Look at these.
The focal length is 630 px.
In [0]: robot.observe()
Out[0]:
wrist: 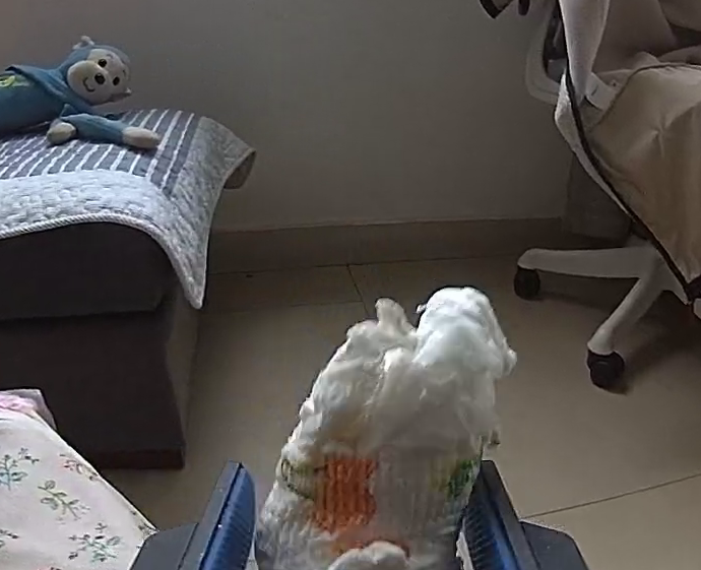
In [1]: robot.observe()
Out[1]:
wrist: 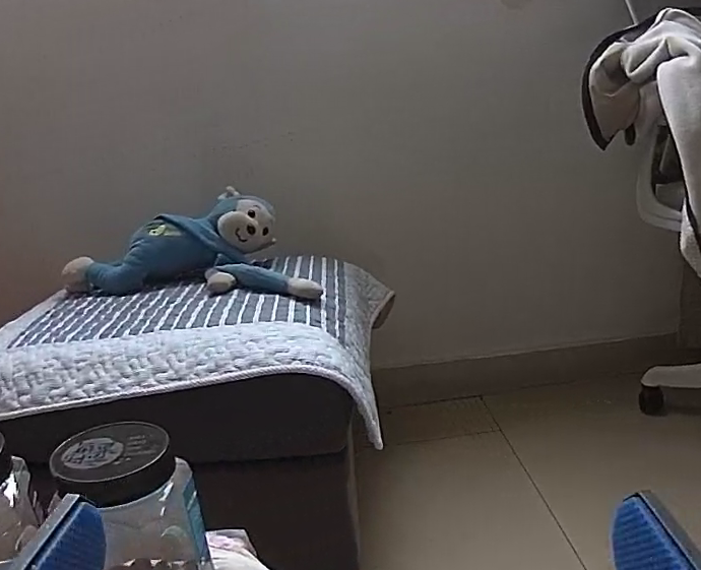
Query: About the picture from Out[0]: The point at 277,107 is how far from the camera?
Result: Somewhere near 1196 mm.
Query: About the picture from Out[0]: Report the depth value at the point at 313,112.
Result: 1216 mm.
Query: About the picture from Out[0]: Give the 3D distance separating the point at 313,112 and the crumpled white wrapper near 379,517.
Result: The distance is about 1186 mm.
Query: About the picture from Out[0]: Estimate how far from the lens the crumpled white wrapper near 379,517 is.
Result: Roughly 96 mm.
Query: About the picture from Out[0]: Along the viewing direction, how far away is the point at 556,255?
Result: It's roughly 1210 mm from the lens.
